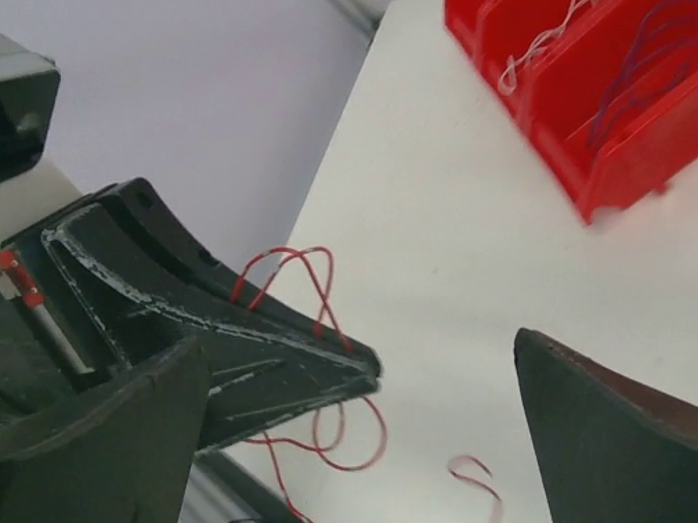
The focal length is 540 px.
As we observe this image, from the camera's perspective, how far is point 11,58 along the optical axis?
16.8 centimetres

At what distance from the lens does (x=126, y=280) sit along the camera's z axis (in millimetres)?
179

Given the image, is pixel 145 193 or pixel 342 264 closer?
pixel 145 193

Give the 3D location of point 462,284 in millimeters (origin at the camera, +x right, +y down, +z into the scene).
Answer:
(106, 22, 502)

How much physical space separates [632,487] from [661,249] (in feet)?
1.136

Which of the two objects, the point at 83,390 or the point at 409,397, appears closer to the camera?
the point at 83,390

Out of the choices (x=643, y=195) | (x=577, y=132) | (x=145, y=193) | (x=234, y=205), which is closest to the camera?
(x=145, y=193)

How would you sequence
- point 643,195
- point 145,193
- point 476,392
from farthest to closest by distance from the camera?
point 476,392 > point 643,195 > point 145,193

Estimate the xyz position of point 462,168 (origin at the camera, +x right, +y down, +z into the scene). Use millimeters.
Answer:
(120, -98, 569)

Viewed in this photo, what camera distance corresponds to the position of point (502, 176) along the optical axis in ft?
1.709

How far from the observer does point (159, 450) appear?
4.45 inches

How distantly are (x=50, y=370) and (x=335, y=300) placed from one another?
45.8 centimetres

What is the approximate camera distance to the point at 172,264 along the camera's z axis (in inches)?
7.85

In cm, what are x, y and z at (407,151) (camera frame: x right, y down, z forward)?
(7.0, -13.2, 65.4)

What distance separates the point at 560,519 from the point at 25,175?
7.79 inches

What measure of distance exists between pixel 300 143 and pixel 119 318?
0.707 m

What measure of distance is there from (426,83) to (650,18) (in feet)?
1.006

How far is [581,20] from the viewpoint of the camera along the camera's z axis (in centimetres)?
42.0

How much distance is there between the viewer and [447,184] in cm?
57.5

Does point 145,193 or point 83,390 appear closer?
point 83,390

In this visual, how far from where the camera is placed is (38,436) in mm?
82

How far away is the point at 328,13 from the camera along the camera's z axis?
34.35 inches

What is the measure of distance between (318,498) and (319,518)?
0.018 meters
